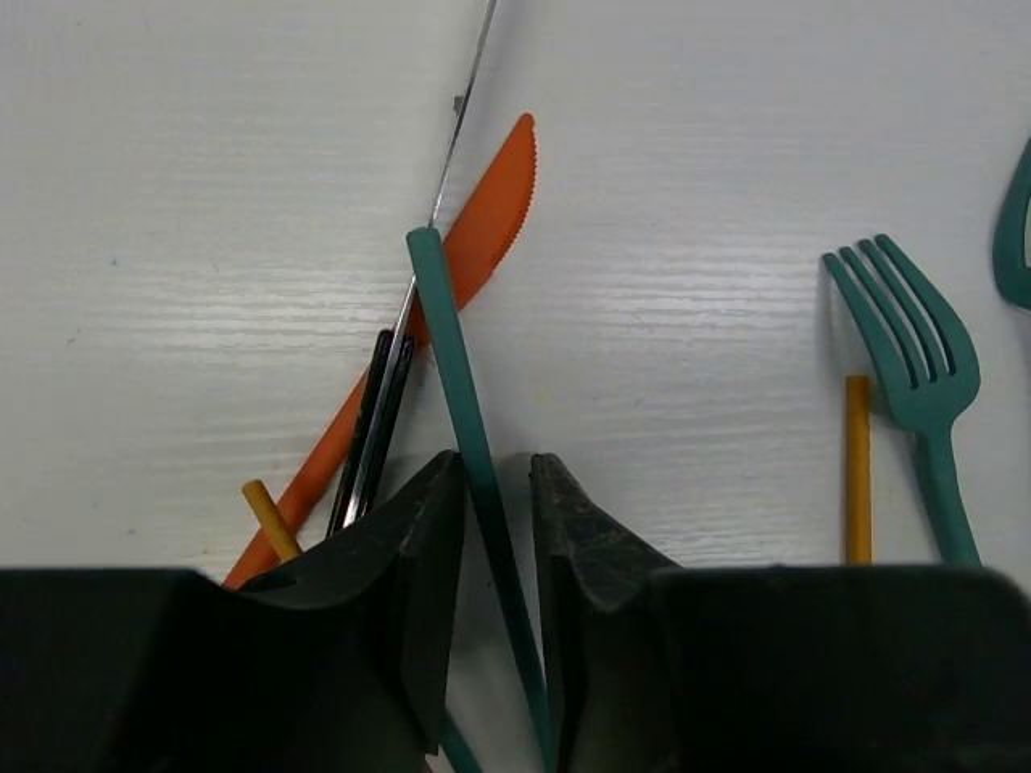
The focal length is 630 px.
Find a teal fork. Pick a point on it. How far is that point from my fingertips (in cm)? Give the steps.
Where the fingertips would meet: pixel (495, 464), depth ≈ 14.9 cm
Teal fork: pixel (922, 353), depth ≈ 14.5 cm
Forward = object depth - fingertip depth = 14.5 - 14.9 = -0.4 cm
Right of the fingertips ≈ 9.9 cm
Down from the fingertips ≈ -2.6 cm
Distance = √(forward² + right² + down²) = √((-0.4)² + 9.9² + (-2.6)²) = 10.2 cm
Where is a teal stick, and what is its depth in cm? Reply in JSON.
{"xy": [424, 240], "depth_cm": 12.9}
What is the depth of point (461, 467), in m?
0.14
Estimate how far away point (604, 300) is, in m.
0.15
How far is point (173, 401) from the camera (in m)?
0.15
